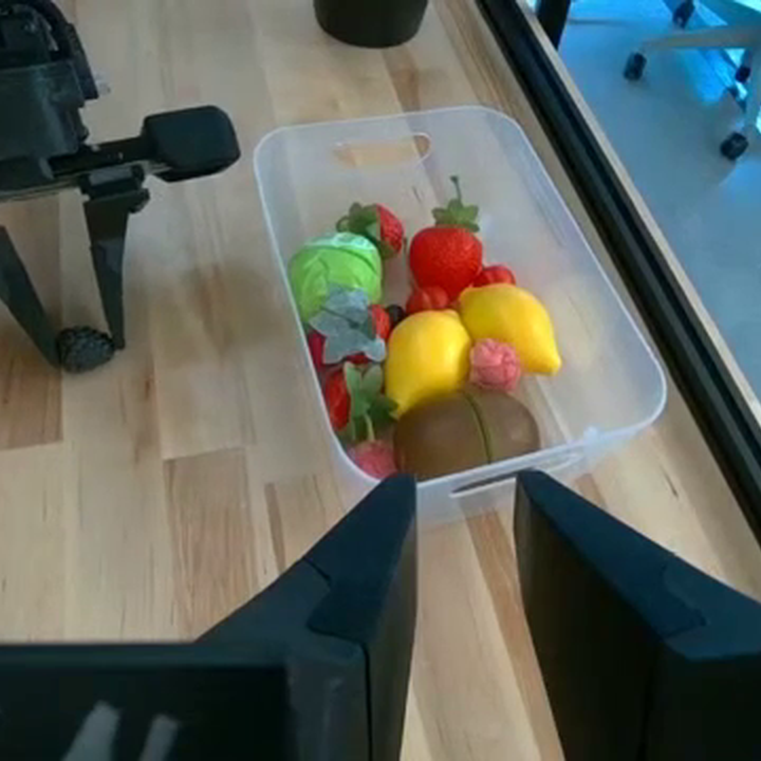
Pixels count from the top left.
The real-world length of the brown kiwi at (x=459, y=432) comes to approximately 2.5 in.
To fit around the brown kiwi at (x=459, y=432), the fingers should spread 1.5 in.
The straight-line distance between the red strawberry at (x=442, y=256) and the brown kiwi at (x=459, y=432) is 4.1 in.
